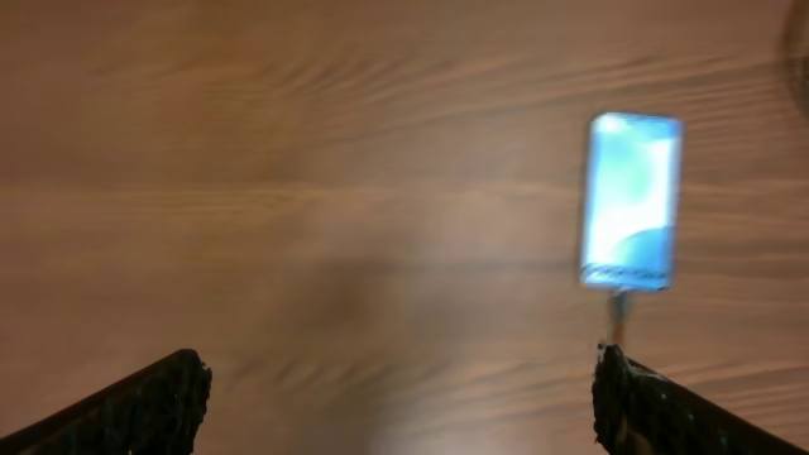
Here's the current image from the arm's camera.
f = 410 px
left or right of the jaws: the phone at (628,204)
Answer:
right
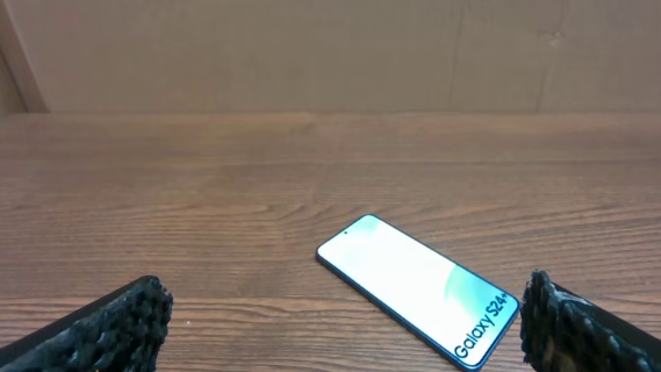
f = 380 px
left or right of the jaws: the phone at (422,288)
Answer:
right
